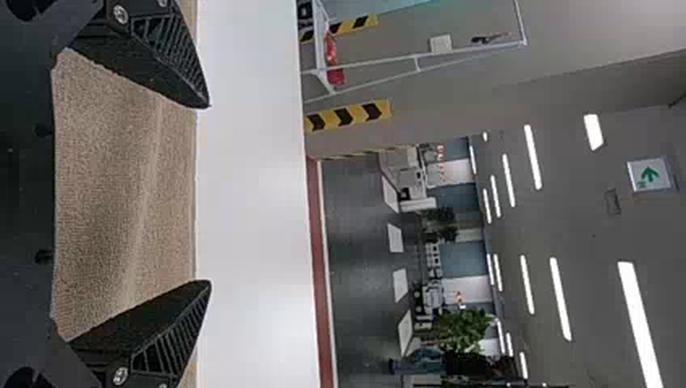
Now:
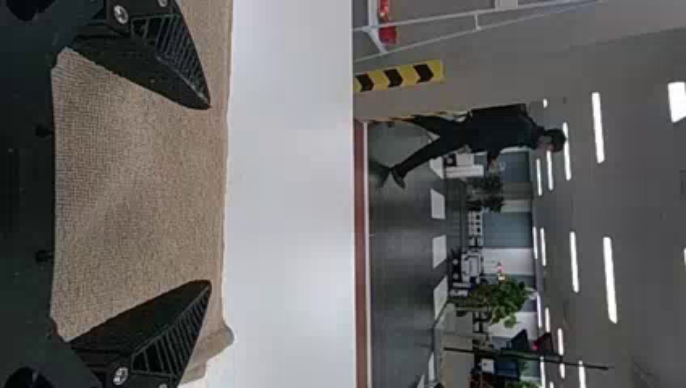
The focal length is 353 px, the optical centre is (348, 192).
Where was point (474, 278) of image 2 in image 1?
[437, 310]
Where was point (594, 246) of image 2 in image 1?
[543, 267]
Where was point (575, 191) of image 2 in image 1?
[520, 217]
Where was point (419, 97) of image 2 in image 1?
[369, 134]
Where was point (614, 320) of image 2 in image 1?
[568, 338]
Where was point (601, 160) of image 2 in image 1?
[539, 187]
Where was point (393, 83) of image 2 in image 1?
[344, 121]
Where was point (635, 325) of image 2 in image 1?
[588, 340]
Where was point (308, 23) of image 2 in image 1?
[255, 61]
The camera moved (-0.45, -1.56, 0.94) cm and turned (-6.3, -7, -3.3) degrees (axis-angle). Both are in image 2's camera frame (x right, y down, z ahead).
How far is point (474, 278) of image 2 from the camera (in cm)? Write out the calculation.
Same point in image 1: (437, 310)
Lens distortion: small
With the camera's turn undone = (437, 310) rotated by (6.3, 7, 3.3) degrees = (475, 278)
Parallax in x = 475 - 474 = 1 px, too small to triangulate
Depth ≈ 893.9 cm
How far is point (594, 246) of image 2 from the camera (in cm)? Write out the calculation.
Same point in image 1: (543, 267)
Lens distortion: small
With the camera's turn undone = (543, 267) rotated by (6.3, 7, 3.3) degrees = (595, 244)
Parallax in y = 244 - 246 = -2 px, too small to triangulate
Depth ≈ 602.9 cm
